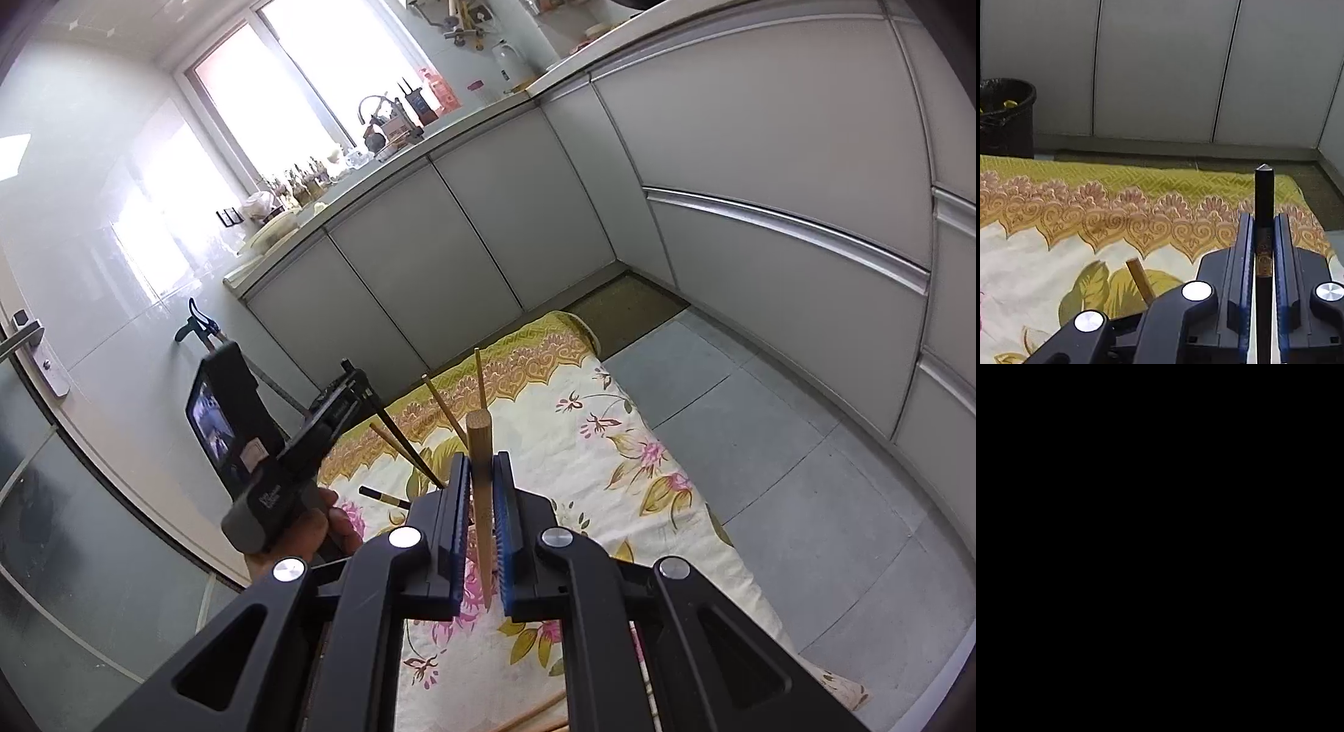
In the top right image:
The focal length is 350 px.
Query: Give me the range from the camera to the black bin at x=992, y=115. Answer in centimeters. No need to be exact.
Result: Its depth is about 74 centimeters.
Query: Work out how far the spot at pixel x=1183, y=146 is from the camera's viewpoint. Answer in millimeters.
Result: I'd say 1171 millimeters.
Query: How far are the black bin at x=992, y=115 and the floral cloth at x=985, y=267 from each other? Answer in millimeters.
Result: About 472 millimeters apart.
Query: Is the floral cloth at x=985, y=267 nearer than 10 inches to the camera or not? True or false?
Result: False.
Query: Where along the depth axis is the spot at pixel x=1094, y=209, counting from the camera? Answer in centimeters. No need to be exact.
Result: I'd estimate 48 centimeters.
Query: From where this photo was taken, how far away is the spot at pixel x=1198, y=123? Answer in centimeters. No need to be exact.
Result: It's 112 centimeters away.
